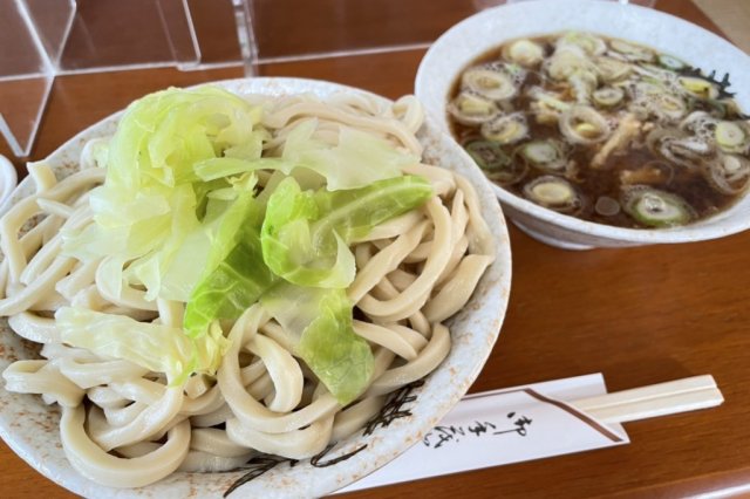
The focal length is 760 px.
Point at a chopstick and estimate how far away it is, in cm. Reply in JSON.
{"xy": [653, 400], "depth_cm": 31.4}
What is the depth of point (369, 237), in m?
0.280
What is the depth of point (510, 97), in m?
0.404
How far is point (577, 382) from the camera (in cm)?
32.0
